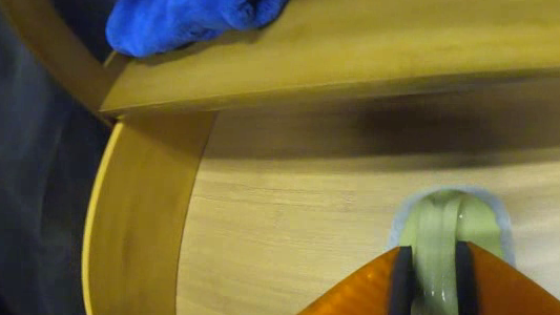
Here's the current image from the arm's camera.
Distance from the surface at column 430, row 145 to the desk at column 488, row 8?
The straight-line distance between the desk at column 488, row 8 and the surface at column 430, row 145 is 14.1cm.
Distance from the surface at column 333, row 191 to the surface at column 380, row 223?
The straight-line distance between the surface at column 380, row 223 and the surface at column 333, row 191 is 5.2cm.
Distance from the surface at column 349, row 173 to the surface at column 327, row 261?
The straight-line distance between the surface at column 327, row 261 and the surface at column 349, row 173 is 8.5cm.
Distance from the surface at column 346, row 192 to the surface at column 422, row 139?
The straight-line distance between the surface at column 422, row 139 and the surface at column 346, row 192 is 8.1cm.
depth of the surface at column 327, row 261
The surface at column 327, row 261 has a depth from the camera of 25.6cm.
